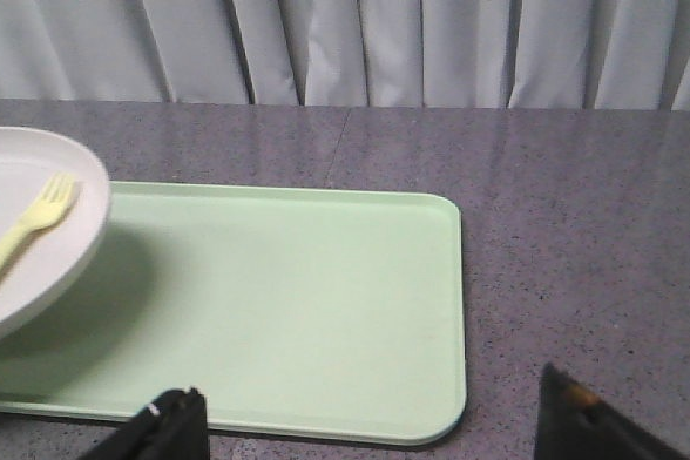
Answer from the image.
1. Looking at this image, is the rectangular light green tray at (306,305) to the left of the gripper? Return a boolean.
true
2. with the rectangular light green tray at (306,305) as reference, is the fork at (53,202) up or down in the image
up
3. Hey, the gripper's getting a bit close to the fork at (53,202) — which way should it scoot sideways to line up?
left
